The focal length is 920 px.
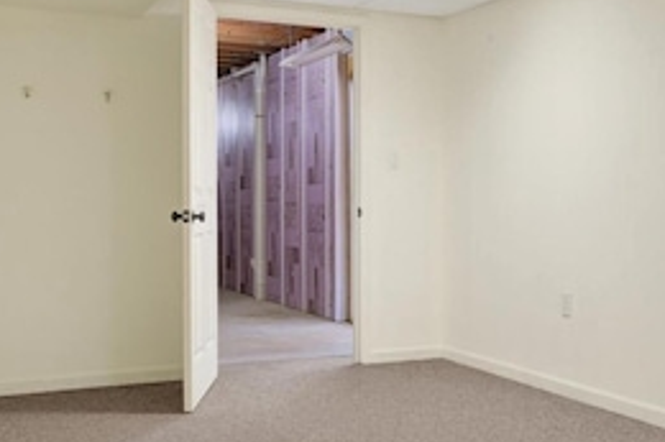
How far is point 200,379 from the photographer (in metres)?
4.64

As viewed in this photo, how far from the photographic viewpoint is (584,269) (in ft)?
14.5

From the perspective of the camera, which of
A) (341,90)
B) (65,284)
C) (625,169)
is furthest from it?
(341,90)

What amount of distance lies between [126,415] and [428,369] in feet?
5.71

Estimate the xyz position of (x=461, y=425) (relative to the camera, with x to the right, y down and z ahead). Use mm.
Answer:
(571, 900, 3981)

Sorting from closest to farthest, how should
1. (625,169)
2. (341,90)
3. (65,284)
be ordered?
(625,169) < (65,284) < (341,90)

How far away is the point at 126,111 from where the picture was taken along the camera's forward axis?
5.35m

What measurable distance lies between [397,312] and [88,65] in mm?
2242

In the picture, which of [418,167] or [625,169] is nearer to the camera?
[625,169]

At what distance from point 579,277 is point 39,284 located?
2.86m

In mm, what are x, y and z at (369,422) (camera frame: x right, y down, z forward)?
(173, 899, 4088)

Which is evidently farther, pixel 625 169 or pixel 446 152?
pixel 446 152

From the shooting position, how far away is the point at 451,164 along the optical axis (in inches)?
222

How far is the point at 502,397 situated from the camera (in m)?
4.53

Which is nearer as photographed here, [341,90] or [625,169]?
[625,169]

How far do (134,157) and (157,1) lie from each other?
2.89ft

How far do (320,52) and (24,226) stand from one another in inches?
132

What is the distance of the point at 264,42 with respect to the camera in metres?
8.63

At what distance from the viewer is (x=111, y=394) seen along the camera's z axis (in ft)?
16.5

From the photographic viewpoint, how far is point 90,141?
17.3 ft

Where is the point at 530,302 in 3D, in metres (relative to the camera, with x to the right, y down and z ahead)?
(1.07, 0.44, 4.85)

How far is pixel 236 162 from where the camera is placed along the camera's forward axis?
34.1ft

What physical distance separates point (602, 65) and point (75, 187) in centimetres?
288
